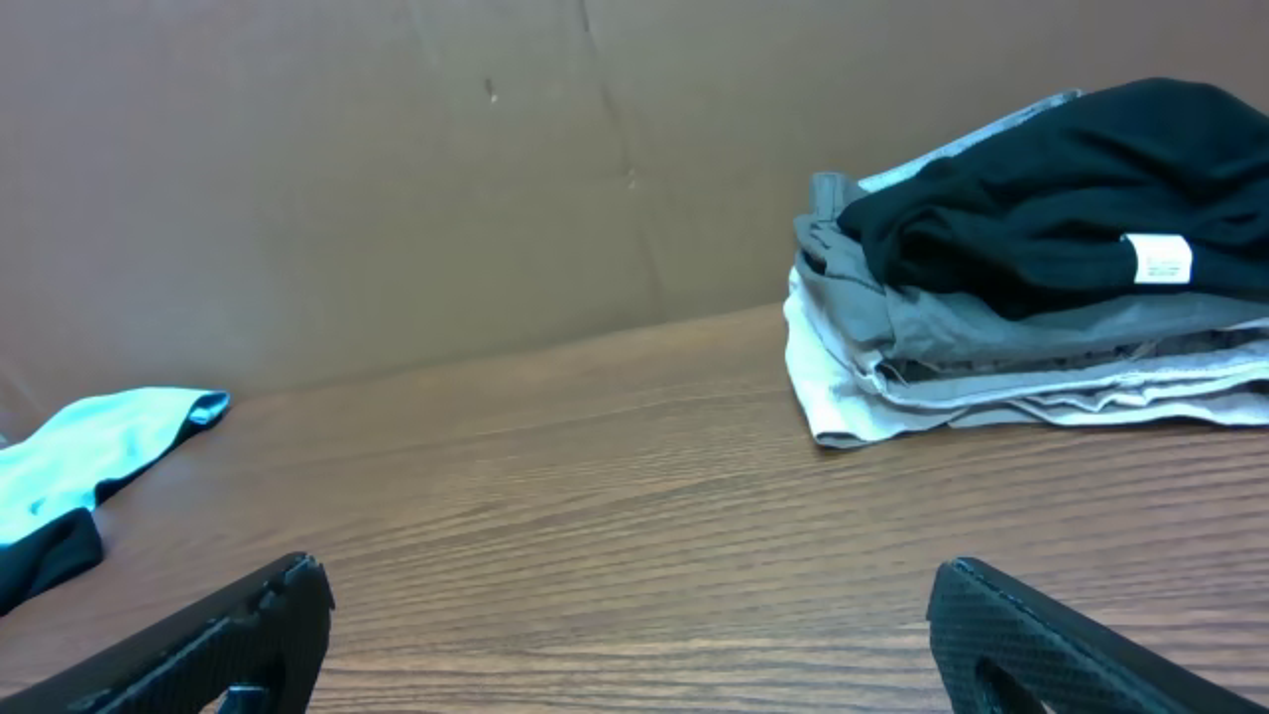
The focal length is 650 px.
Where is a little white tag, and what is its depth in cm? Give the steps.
Location: (1164, 258)
Endpoints: (1137, 258), (1192, 258)
Apparent size = 1192 - 1137 = 55 px
True size ≈ 2.8 cm
Distance = focal length × true size / apparent size = 650 × 2.8 / 55 = 33.1 cm
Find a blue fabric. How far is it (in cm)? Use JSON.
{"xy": [112, 433], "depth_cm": 67.4}
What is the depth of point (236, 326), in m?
0.72
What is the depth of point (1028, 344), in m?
0.36
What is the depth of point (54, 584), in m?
0.49
